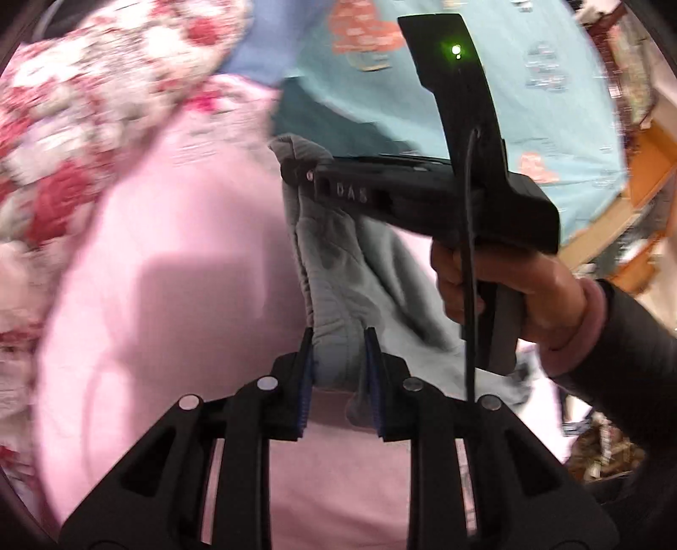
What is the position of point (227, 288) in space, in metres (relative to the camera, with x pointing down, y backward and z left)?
(0.015, -0.206, 0.094)

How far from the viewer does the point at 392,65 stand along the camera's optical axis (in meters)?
0.393

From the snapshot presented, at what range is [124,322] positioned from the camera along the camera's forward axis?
0.141 meters

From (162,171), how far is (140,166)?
29 mm

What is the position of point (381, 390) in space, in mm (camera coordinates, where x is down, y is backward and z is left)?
(38, -76, -14)

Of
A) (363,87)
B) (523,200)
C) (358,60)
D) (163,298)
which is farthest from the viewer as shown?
(363,87)

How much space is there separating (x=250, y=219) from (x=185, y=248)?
0.076 metres

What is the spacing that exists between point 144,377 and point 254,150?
0.945 ft

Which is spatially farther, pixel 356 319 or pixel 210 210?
pixel 210 210

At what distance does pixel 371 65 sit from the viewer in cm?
40.1

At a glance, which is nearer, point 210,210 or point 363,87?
point 210,210

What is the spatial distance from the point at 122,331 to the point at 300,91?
44.3 centimetres

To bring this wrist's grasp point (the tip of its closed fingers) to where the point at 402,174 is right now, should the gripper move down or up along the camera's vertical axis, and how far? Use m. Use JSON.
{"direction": "up", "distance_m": 0.069}

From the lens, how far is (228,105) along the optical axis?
0.313 meters

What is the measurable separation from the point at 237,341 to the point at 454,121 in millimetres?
198

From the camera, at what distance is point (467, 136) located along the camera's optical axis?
0.244ft

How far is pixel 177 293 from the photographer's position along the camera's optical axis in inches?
6.99

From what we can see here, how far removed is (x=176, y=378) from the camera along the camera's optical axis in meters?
0.147

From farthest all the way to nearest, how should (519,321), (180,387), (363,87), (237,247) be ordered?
(363,87), (237,247), (180,387), (519,321)

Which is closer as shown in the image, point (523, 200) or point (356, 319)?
point (523, 200)

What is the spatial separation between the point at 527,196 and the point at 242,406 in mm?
114

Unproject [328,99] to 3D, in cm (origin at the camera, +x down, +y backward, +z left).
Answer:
(-36.5, -47.1, 2.2)

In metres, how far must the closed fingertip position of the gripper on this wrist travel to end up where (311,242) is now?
0.051

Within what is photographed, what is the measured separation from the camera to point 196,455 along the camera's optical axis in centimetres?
4.7

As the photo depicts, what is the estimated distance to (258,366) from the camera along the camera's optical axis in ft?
0.615

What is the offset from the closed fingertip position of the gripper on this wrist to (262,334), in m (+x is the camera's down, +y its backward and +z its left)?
(0.018, -0.073, 0.062)

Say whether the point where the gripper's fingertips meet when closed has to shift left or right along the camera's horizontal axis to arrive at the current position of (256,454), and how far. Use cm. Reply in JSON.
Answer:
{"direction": "left", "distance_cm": 1.9}
